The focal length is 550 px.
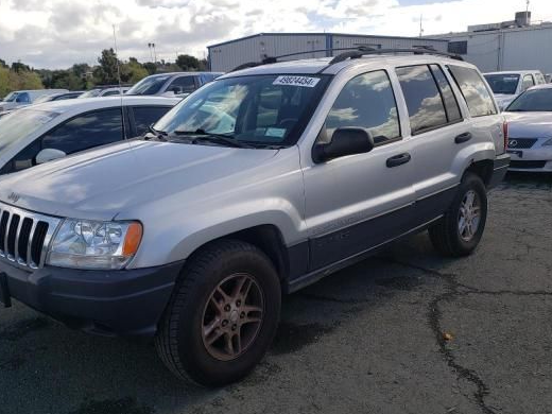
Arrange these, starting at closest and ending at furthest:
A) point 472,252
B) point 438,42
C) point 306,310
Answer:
point 306,310, point 472,252, point 438,42

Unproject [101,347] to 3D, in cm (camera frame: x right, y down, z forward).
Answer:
(-118, 95, 365)

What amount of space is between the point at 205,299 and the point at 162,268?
0.33m

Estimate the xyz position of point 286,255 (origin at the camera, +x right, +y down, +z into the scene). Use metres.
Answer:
(0.06, 0.30, 3.37)

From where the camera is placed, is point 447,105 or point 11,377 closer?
point 11,377

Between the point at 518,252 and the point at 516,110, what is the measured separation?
17.2 ft

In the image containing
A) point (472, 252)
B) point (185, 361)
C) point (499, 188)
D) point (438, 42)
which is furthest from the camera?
point (438, 42)

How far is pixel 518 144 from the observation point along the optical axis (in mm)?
8529

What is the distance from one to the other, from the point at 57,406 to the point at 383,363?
192cm

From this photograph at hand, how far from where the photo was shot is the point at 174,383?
320cm

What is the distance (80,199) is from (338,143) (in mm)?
1556

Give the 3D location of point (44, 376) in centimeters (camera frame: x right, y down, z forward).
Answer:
(-143, 104, 331)

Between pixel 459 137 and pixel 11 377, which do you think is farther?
pixel 459 137

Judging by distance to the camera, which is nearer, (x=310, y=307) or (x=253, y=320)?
(x=253, y=320)

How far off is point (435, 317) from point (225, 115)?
6.97ft

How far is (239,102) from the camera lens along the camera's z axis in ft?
13.3

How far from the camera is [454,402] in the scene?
296 cm

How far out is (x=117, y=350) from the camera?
360 centimetres

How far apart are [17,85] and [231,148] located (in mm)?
63387

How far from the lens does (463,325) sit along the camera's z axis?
3.89 meters

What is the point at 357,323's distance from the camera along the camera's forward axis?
395cm

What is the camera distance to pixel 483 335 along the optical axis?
3.73 meters

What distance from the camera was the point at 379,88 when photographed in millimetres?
4147
